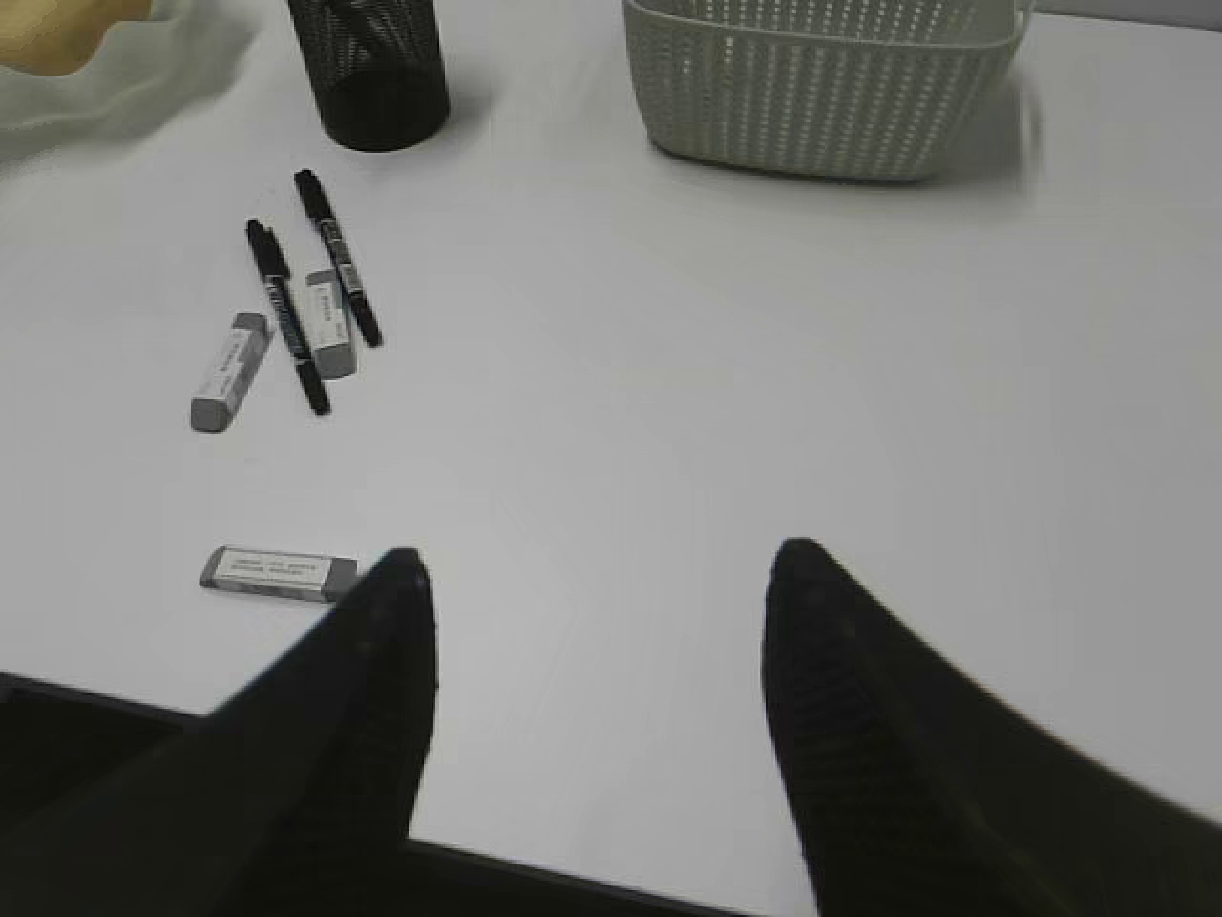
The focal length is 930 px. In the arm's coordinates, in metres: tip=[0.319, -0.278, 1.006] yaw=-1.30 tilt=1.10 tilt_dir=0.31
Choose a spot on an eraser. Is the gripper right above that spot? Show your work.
Eraser: pixel (308, 577)
Going straight down, the gripper lands: below the image
Offset right in the image: about -0.124 m
Offset up in the image: about 0.123 m
Image right, in the arm's axes = (cos(yaw), sin(yaw)) = (cos(-1.30), sin(-1.30)) = (0.267, -0.964)
Image up, in the arm's axes = (-sin(yaw), cos(yaw)) = (0.964, 0.267)
Move = offset right * image right + offset up * image up = -0.124 * (0.267, -0.964) + 0.123 * (0.964, 0.267) = (0.085, 0.152) m
New position = tip + move = (0.319, -0.278) + (0.085, 0.152) = (0.404, -0.126) m
Length of the move = sqrt(0.085^2 + 0.152^2) = 0.174 m
Lined up (within 0.02 m)? 0.174 >= 0.02, so no
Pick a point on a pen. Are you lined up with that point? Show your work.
Pen: pixel (273, 268)
Going straight down, the gripper lands: below the image
Offset right in the image: about -0.170 m
Offset up in the image: about 0.294 m
Image right, in the arm's axes = (cos(yaw), sin(yaw)) = (cos(-1.30), sin(-1.30)) = (0.267, -0.964)
Image up, in the arm's axes = (-sin(yaw), cos(yaw)) = (0.964, 0.267)
Move = offset right * image right + offset up * image up = -0.170 * (0.267, -0.964) + 0.294 * (0.964, 0.267) = (0.238, 0.242) m
New position = tip + move = (0.319, -0.278) + (0.238, 0.242) = (0.557, -0.036) m
Length of the move = sqrt(0.238^2 + 0.242^2) = 0.339 m
Lined up (within 0.02 m)? 0.339 >= 0.02, so no
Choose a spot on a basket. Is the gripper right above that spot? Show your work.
Basket: pixel (808, 86)
Going straight down, the gripper lands: below the image
Offset right in the image: about 0.094 m
Offset up in the image: about 0.352 m
Image right, in the arm's axes = (cos(yaw), sin(yaw)) = (cos(-1.30), sin(-1.30)) = (0.267, -0.964)
Image up, in the arm's axes = (-sin(yaw), cos(yaw)) = (0.964, 0.267)
Move = offset right * image right + offset up * image up = 0.094 * (0.267, -0.964) + 0.352 * (0.964, 0.267) = (0.364, 0.003) m
New position = tip + move = (0.319, -0.278) + (0.364, 0.003) = (0.683, -0.275) m
Length of the move = sqrt(0.364^2 + 0.003^2) = 0.364 m
Lined up (within 0.02 m)? 0.364 >= 0.02, so no
